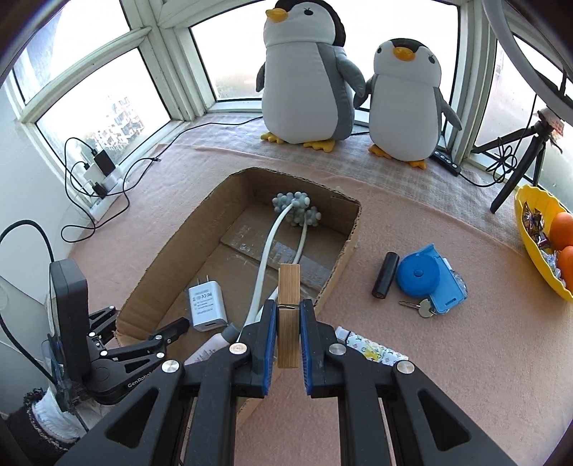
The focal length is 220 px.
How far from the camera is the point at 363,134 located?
1.251 feet

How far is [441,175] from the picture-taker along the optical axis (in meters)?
0.297

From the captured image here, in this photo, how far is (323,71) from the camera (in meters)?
0.257

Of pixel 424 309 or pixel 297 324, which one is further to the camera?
pixel 424 309

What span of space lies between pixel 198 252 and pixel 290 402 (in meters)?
0.204

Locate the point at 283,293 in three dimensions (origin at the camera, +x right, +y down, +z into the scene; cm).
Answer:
(-0.2, 2.4, 12.0)

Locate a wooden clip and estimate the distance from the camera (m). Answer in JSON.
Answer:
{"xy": [288, 305], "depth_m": 0.117}

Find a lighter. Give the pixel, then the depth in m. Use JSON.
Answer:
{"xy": [372, 350], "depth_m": 0.184}

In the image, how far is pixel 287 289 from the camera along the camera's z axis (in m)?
0.121

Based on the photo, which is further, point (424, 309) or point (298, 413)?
point (424, 309)

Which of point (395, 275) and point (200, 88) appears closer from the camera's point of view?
point (395, 275)

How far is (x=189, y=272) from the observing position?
260 millimetres

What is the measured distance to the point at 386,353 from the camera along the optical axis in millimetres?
180

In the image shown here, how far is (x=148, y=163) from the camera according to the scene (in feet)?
1.555

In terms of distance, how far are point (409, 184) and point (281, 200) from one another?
0.209 meters

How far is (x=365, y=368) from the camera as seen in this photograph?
6.5cm

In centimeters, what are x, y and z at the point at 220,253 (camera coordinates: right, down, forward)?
(-8.7, 0.5, 27.8)

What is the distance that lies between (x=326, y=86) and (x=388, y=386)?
37.4cm

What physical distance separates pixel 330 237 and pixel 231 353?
0.675 ft
